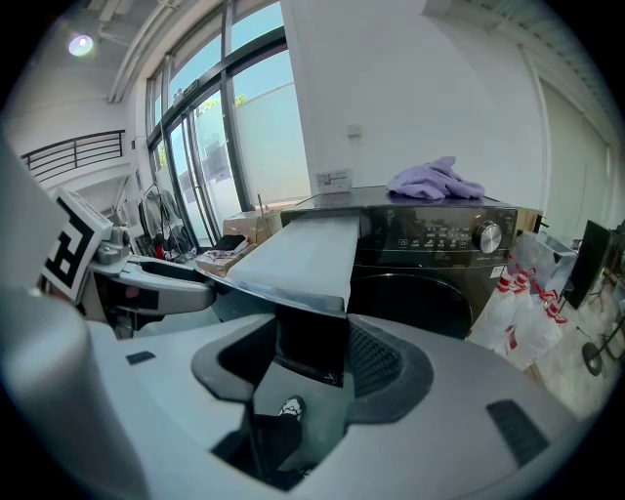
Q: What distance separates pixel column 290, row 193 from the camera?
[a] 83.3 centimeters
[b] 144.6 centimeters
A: b
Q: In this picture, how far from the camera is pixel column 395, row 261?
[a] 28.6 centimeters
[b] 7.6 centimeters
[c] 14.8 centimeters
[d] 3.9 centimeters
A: a
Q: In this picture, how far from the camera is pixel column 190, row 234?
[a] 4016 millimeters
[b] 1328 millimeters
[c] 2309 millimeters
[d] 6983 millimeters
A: c
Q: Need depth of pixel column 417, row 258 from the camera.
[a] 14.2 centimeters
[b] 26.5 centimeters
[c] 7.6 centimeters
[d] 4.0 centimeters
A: b
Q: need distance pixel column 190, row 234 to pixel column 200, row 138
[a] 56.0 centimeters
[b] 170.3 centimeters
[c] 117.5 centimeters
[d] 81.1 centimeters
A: b
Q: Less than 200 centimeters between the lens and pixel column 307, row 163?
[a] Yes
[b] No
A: a
